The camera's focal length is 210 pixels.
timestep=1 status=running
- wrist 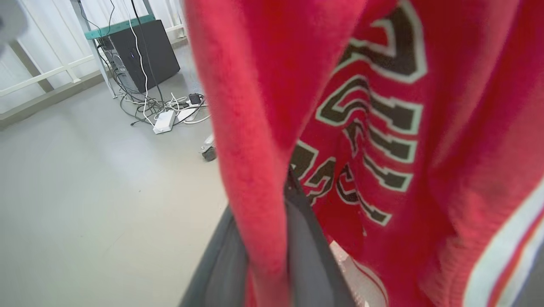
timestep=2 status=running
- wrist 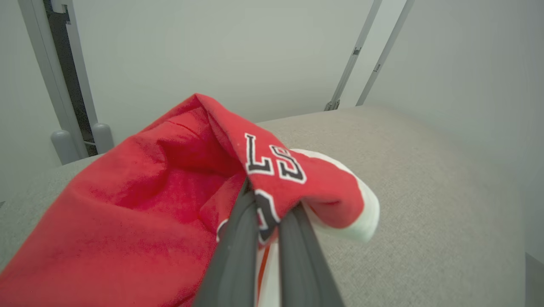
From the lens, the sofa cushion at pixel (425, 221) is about 31.0 centimeters away.
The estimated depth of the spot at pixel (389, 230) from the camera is 27.9 centimeters.
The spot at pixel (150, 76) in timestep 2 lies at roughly 52.5 centimeters from the camera.
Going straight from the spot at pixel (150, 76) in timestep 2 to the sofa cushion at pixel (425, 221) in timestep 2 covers 65.8 centimeters.
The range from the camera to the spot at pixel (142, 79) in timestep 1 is 168.6 centimeters.
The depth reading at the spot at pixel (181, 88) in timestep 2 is 59.4 centimeters.
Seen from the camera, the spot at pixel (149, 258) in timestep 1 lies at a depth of 60.9 centimeters.
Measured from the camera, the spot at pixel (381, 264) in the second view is 23.5 centimeters away.
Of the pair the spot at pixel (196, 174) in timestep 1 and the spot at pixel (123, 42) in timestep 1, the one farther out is the spot at pixel (123, 42) in timestep 1.
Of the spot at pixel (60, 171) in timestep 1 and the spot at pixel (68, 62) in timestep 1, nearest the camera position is the spot at pixel (60, 171) in timestep 1.
